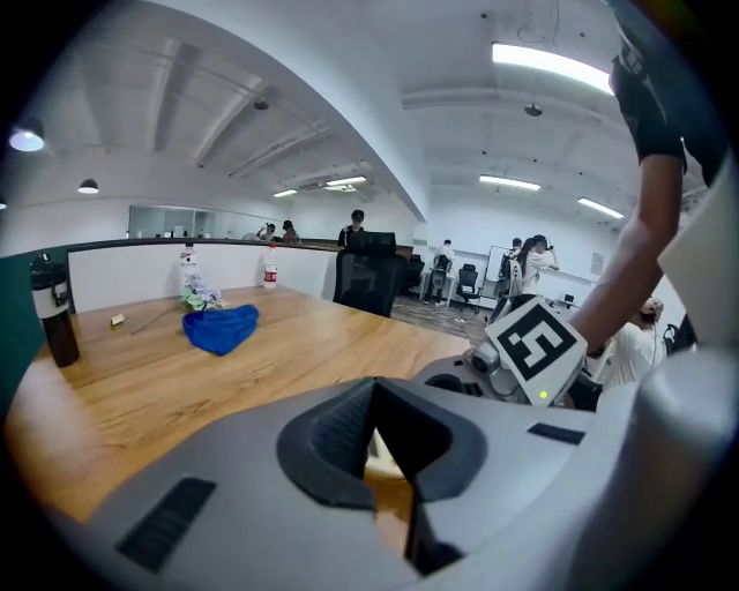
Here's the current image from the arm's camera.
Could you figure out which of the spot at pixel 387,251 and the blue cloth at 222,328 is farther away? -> The spot at pixel 387,251.
